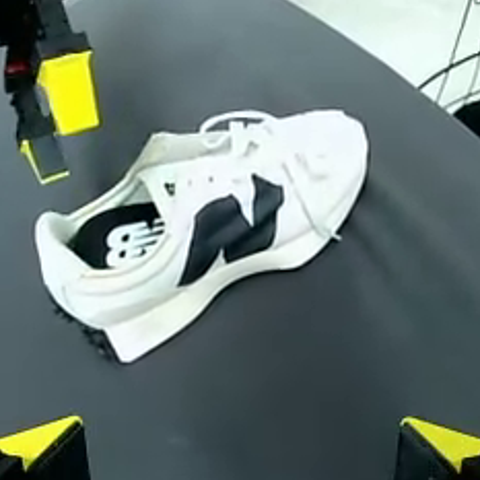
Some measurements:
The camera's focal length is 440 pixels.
> Moving the insole away from the photo's centre by pushing: which side is the pusher on, right or left?
right
> If the camera were centred on the insole and should pan to centre the shoe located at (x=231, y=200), which pan direction would be an error, left or right?
left
